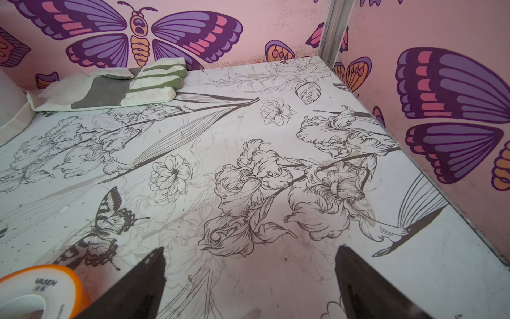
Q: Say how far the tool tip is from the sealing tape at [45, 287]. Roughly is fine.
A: 16 centimetres from the fingertips.
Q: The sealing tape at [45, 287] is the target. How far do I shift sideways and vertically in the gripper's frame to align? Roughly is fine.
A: Shift 15 centimetres left and 5 centimetres down.
